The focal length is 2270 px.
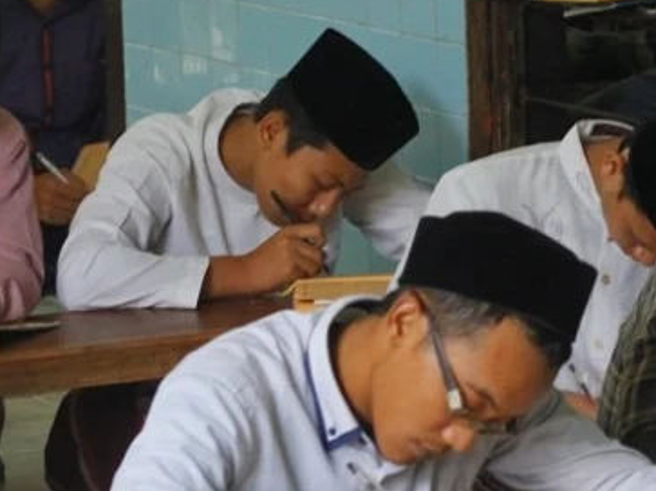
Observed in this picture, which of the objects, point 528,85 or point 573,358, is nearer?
point 573,358

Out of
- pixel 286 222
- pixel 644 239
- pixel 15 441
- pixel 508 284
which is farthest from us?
pixel 15 441

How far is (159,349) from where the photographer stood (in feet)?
13.9

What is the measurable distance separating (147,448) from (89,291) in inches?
75.1

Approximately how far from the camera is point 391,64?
5.59 meters

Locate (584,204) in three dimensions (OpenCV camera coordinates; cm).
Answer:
(48, -8, 422)

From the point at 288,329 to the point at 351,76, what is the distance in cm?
170

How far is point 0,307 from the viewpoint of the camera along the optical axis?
4.41 metres

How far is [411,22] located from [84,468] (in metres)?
1.35

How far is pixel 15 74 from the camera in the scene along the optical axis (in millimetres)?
6722

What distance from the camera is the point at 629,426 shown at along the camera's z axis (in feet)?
10.6

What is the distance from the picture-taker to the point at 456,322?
8.55 ft

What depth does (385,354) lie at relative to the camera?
2.67 metres

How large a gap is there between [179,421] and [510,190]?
5.48 ft

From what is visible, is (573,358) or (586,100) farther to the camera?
(586,100)

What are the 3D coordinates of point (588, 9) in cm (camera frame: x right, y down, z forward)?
(58, -53, 507)

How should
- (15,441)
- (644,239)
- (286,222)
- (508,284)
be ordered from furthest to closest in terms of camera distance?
(15,441) > (286,222) > (644,239) > (508,284)

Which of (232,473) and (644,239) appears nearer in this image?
(232,473)

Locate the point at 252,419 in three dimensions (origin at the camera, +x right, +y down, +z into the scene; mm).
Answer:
(-91, 210, 2730)

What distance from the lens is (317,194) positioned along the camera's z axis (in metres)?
4.57

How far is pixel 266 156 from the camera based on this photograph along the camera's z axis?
459 centimetres

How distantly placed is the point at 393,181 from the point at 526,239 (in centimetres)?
231

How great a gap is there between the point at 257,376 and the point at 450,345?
0.28 meters
